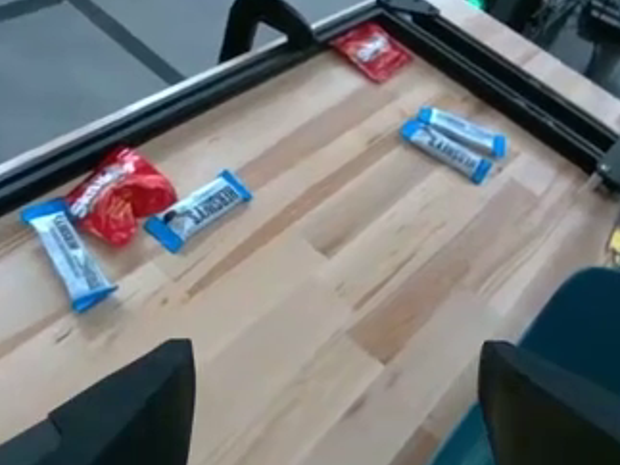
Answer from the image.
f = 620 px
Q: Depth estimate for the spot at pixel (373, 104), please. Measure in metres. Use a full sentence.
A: From where the picture was taken, the spot at pixel (373, 104) is about 0.67 meters away.
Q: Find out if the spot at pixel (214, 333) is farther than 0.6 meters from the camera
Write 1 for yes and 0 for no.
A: 0
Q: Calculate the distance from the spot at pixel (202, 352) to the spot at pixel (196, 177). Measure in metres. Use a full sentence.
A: The direct distance between the spot at pixel (202, 352) and the spot at pixel (196, 177) works out to 0.17 meters.
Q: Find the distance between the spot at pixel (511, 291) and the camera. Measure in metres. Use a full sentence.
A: Seen from the camera, the spot at pixel (511, 291) lies at a depth of 0.55 meters.
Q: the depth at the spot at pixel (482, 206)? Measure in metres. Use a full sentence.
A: The camera is separated from the spot at pixel (482, 206) by 0.61 meters.
